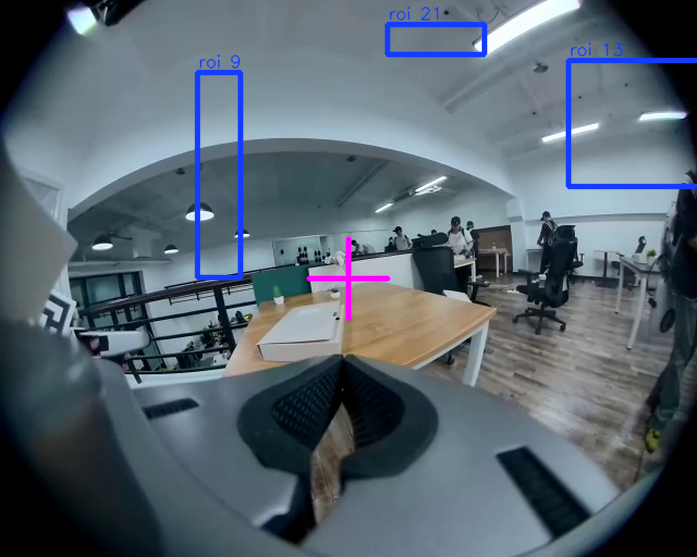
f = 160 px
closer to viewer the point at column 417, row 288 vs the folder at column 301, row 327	folder at column 301, row 327
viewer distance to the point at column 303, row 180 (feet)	14.5
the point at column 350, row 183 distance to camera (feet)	16.8
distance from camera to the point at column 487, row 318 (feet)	1.7
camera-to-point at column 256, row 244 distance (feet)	18.7
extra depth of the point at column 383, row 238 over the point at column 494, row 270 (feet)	10.5
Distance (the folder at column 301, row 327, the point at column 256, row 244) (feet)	20.6
